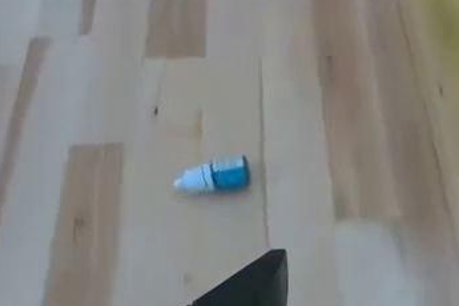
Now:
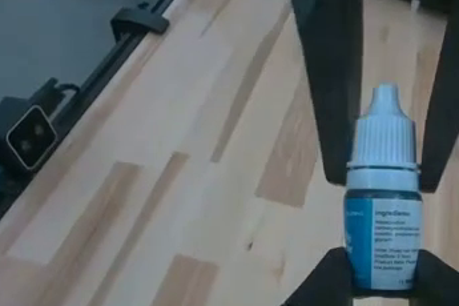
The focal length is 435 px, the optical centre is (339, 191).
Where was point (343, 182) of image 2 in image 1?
moved
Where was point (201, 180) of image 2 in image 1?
[75, 59]
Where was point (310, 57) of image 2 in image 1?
moved
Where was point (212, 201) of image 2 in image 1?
[95, 78]
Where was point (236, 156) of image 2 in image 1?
[109, 22]
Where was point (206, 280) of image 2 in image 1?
[115, 161]
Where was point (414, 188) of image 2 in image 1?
moved
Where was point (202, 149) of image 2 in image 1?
[66, 26]
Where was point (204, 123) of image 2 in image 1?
out of view
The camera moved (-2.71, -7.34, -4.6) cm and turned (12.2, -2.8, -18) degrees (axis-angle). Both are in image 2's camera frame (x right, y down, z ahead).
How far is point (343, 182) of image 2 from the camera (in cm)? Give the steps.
Same point in image 1: it moved, so can't triangulate
Estimated depth ≈ 10.8 cm
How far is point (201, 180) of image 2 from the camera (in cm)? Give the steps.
Same point in image 1: (75, 59)
Lens distortion: small
Corrected for the turn = (75, 59) rotated by (-12.2, 2.8, 18) degrees = (152, 91)
Shift in y = 91 - 180 = -89 px
Pixels from centre = 91 - 191 = -100 px
Depth = (focal length * move down - pixels from centre * move ahead) / shift = (435 * (-7.34) - (-100) * (-4.6)) / (-89) = (-3192.9 - 460) / (-89) = -3652.9 / (-89) = 41.0 cm
